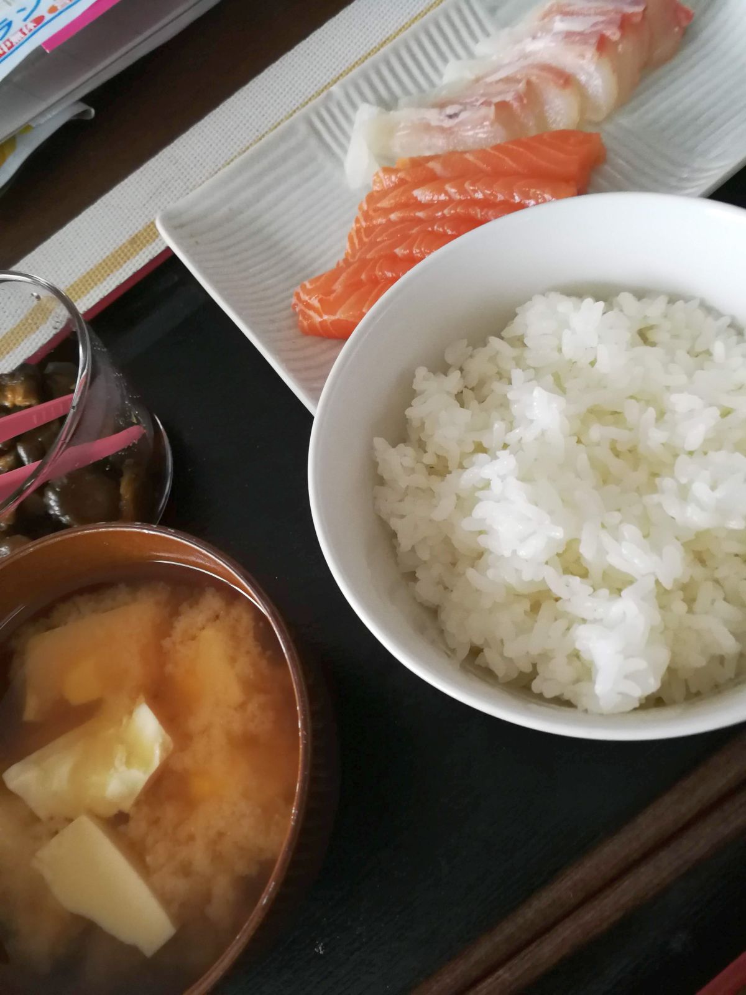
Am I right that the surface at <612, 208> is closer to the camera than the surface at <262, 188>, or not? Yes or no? yes
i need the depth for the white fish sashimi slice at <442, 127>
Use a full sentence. The camera is separated from the white fish sashimi slice at <442, 127> by 31.5 centimeters.
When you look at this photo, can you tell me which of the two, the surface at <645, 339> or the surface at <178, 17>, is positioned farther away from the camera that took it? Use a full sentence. When the surface at <645, 339> and the surface at <178, 17> are compared by camera distance, the farther is the surface at <178, 17>.
